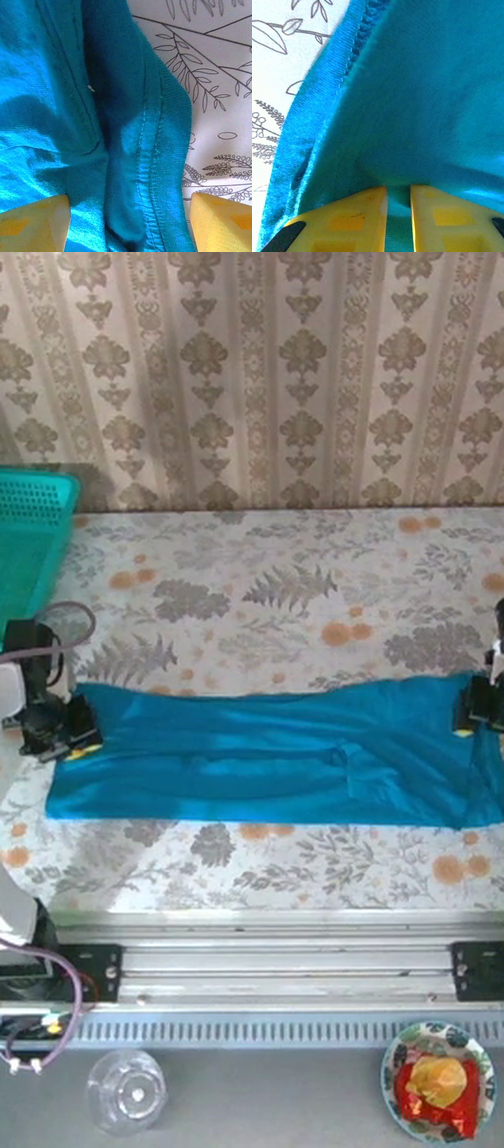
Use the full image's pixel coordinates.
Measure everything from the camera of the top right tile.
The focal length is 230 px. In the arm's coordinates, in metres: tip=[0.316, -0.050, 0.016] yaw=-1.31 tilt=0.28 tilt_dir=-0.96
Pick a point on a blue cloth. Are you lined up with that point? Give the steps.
Blue cloth: at (449, 89)
Spot straight below the gripper: (398, 195)
Gap right in the picture ≈ 0.019 m
Gap up in the picture ≈ 0.045 m
Picture right, in the arm's axes = (cos(yaw), sin(yaw)) = (cos(-1.31), sin(-1.31)) = (0.258, -0.966)
Picture up, in the arm's axes = (-sin(yaw), cos(yaw)) = (0.966, 0.258)
Move = gap right × picture right + gap up × picture up = 0.019 × (0.258, -0.966) + 0.045 × (0.966, 0.258) = (0.048, -0.007) m
New position = tip + move = (0.316, -0.050) + (0.048, -0.007) = (0.364, -0.057) m
Length of the move = √(0.048² + (-0.007)²) = 0.049 m
Lined up (within 0.02 m)? 0.049 ≥ 0.02, so no
